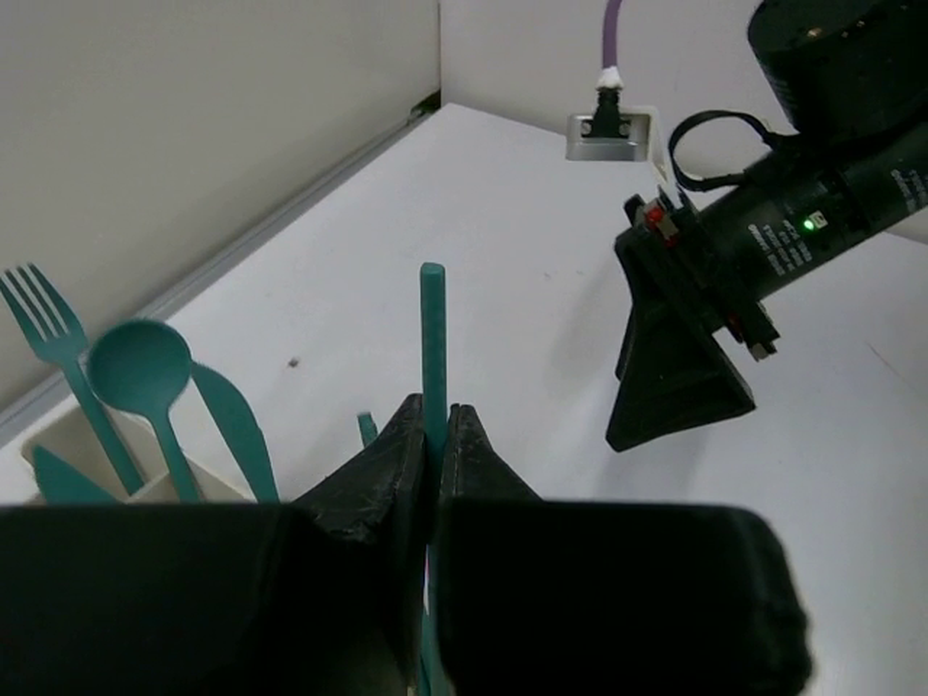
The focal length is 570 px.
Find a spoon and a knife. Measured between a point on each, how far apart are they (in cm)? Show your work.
Spoon: at (139, 363), depth ≈ 24.9 cm
Knife: at (234, 416), depth ≈ 21.9 cm
Offset across the image ≈ 5.8 cm
Depth offset = 24.9 - 21.9 = 3.0 cm
Distance = √(offset across the image² + depth offset²) = √(5.8² + 3.0²) = 6.5 cm
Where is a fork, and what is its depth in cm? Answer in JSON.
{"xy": [55, 337], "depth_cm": 27.2}
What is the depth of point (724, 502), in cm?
44.7
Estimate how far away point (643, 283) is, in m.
0.268
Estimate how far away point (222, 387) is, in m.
0.215
